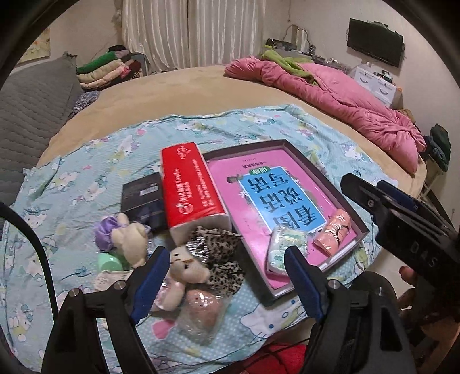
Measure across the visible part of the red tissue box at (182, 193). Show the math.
Actual size: about 7.0 cm
Edge pixels: (163, 199), (213, 184)
Size in the image = sqrt((213 - 163)^2 + (199 - 184)^2) = 52 px
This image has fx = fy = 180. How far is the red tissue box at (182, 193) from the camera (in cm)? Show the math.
Depth = focal length * actual size / size in the image = 180 * 7.0 / 52 = 24.2 cm
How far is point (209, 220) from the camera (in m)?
0.20
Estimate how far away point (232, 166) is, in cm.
37.6
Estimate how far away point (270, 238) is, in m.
0.27
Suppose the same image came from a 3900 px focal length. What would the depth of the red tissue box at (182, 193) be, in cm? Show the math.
Depth = focal length * actual size / size in the image = 3900 * 7.0 / 52 = 525.0 cm
